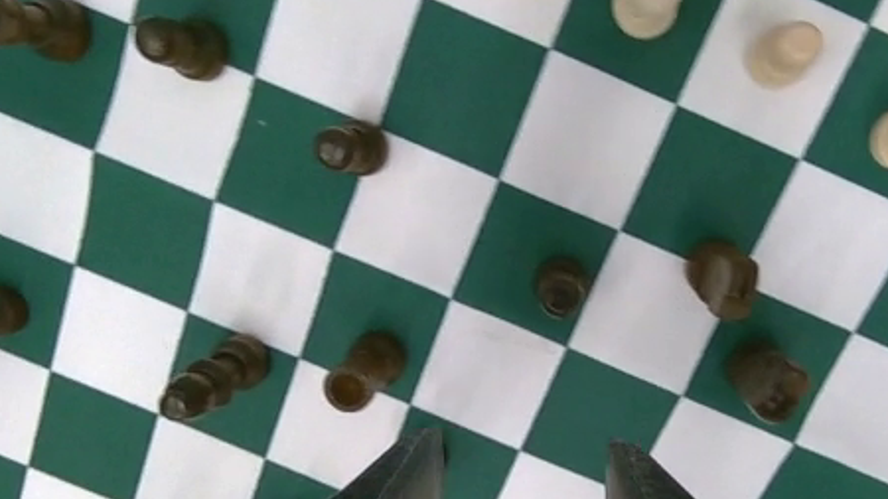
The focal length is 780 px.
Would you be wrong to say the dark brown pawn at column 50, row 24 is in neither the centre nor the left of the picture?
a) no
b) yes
b
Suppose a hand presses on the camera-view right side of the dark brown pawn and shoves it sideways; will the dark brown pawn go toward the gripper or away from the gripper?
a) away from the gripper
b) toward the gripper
a
